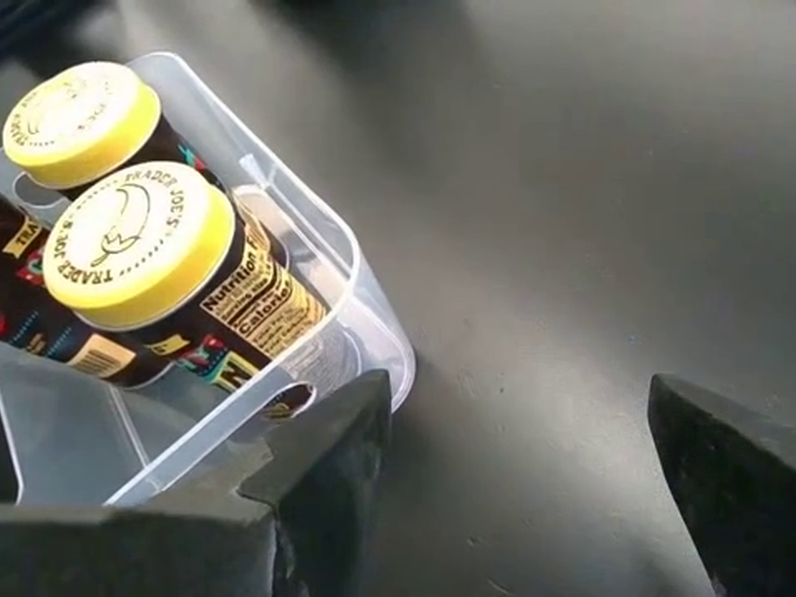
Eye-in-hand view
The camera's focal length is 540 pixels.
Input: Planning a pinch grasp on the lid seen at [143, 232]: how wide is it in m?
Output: 0.047 m
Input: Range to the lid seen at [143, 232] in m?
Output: 0.141 m
